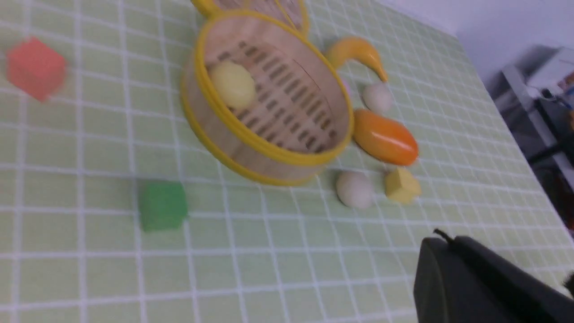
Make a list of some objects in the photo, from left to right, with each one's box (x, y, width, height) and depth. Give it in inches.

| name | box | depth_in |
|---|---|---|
| red block | [7, 38, 59, 63] | 14.9 |
| green block | [139, 181, 48, 50] | 15.1 |
| round woven basket | [181, 10, 173, 176] | 22.0 |
| yellow banana | [325, 37, 63, 46] | 29.0 |
| white garlic bulb | [336, 171, 38, 38] | 21.2 |
| white garlic bulb | [362, 82, 31, 34] | 27.6 |
| yellow block | [385, 167, 36, 37] | 23.6 |

